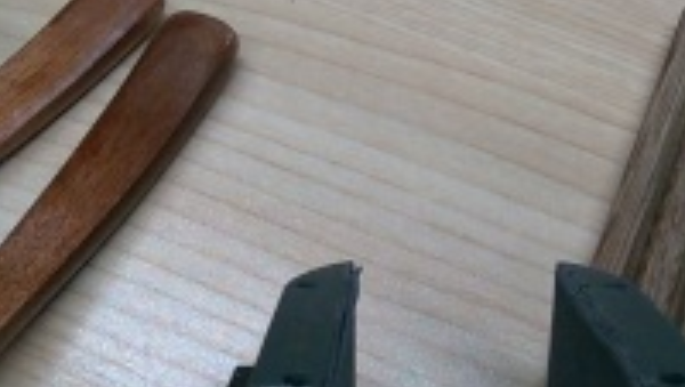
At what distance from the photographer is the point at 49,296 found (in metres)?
0.121

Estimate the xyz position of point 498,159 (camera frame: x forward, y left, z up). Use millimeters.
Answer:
(142, -30, 6)

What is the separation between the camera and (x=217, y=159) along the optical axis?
14.3 cm

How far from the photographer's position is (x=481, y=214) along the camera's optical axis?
0.135m

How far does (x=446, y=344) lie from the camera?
0.120 metres

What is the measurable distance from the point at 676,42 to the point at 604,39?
0.015 metres

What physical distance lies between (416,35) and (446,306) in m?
0.064

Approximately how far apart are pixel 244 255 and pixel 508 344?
0.157 feet

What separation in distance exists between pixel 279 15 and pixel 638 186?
3.26 inches

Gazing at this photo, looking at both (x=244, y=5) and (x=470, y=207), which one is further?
(x=244, y=5)

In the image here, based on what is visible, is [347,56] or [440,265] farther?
[347,56]

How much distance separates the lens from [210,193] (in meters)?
0.138

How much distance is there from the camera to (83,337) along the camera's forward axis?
12.2 centimetres

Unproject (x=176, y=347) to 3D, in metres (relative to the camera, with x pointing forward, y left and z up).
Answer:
(0.121, 0.027, -0.025)

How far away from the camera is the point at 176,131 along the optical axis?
141mm

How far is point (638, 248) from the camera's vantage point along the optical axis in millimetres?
125

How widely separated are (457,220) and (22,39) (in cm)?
9.7

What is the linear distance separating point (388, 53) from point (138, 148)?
0.055 m

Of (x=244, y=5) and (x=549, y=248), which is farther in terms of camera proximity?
(x=244, y=5)

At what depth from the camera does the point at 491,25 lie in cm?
16.3

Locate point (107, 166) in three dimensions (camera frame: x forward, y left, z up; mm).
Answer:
(134, 41, 4)
